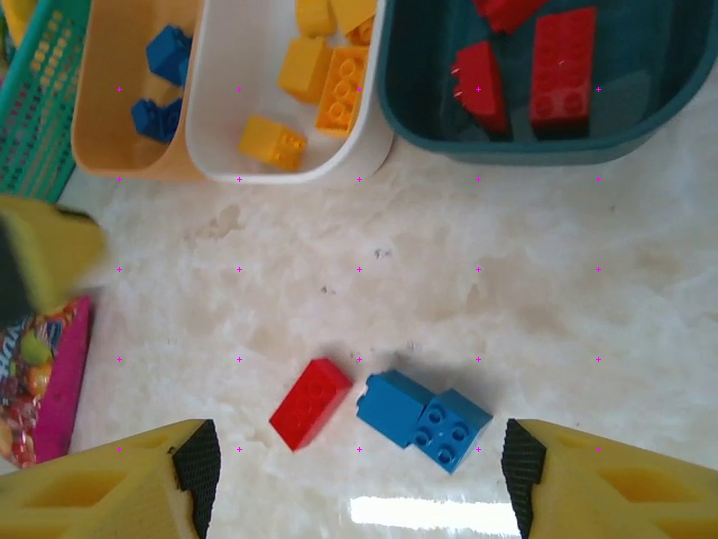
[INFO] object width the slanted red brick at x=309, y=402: 4 cm
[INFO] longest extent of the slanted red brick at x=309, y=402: 7 cm
